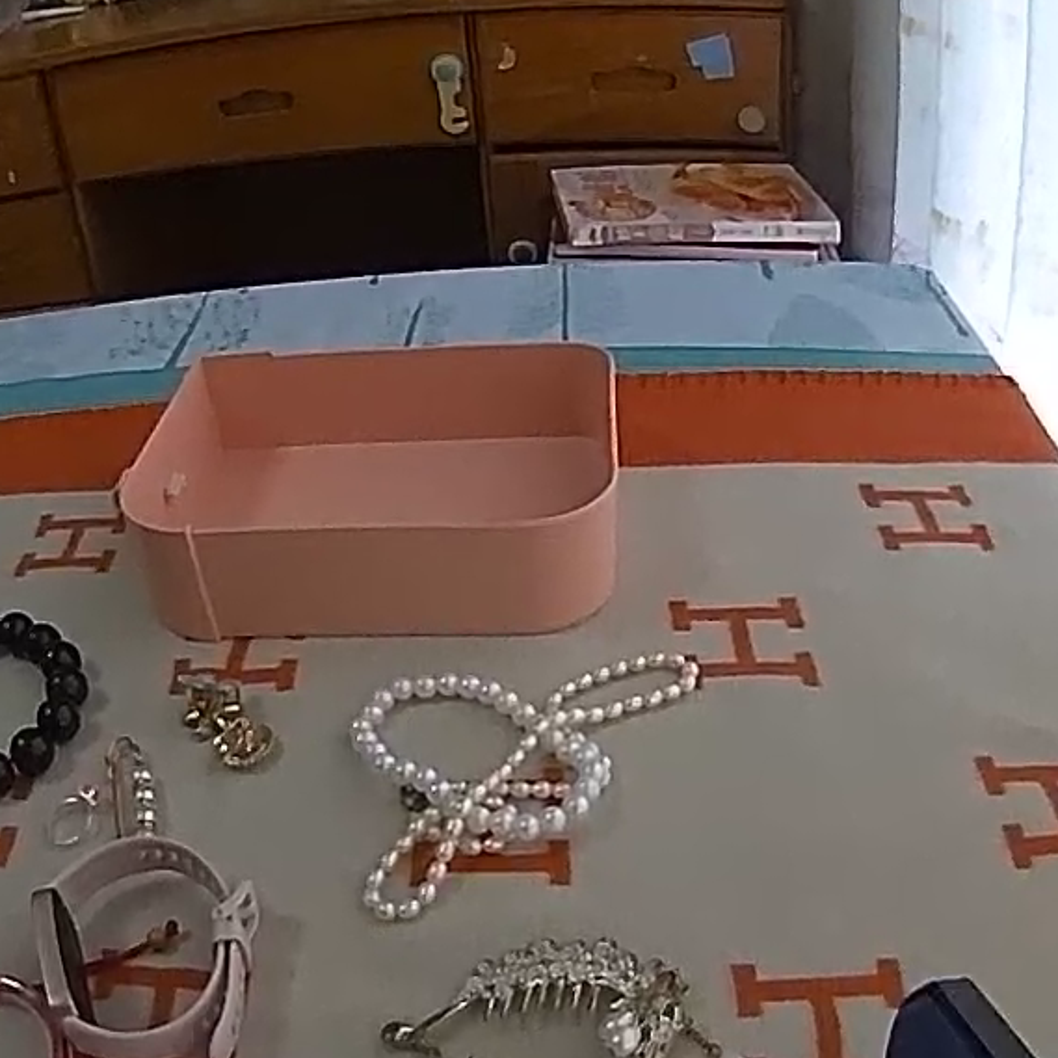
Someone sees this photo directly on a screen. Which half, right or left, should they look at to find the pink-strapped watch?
left
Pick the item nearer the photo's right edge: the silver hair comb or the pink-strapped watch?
the silver hair comb
